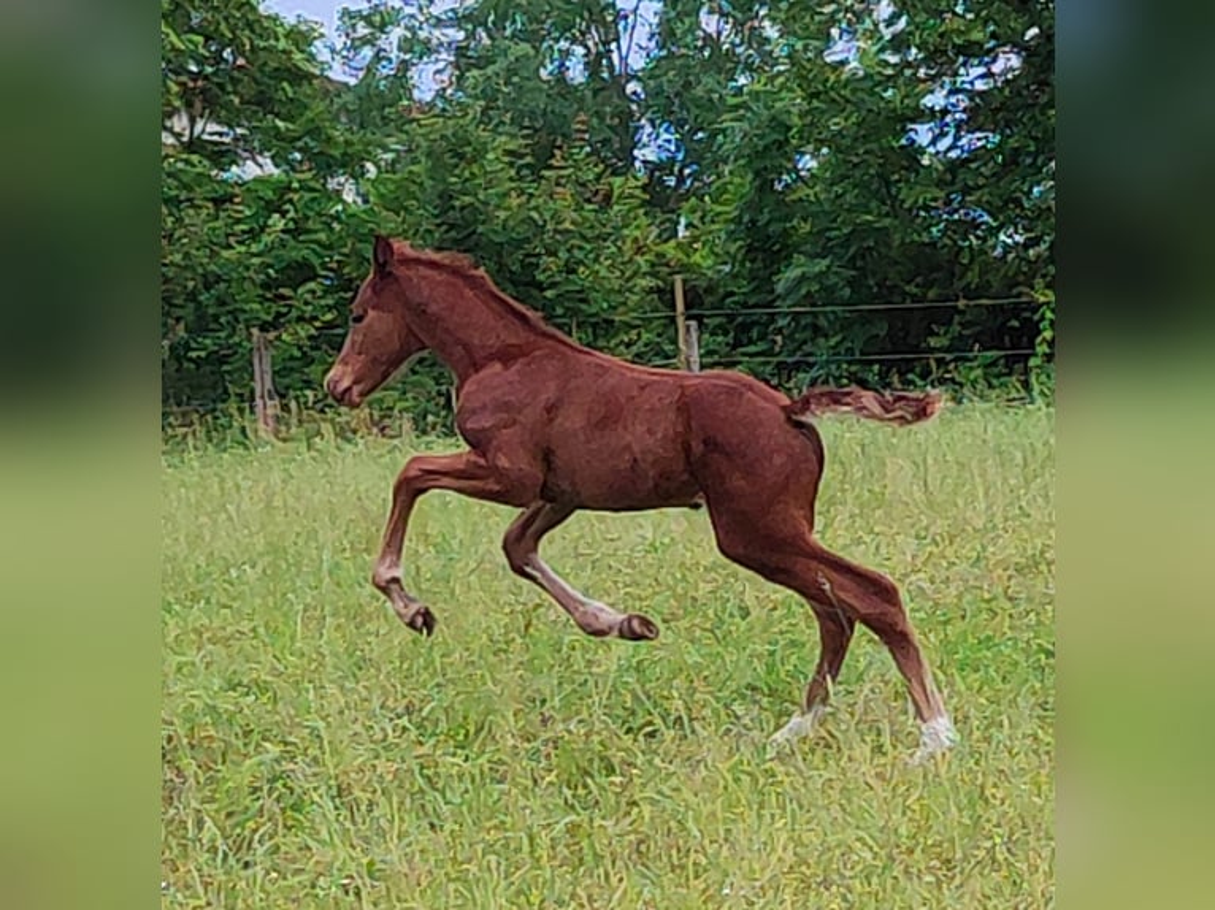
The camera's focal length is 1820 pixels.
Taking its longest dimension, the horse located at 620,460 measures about 1.53 m.
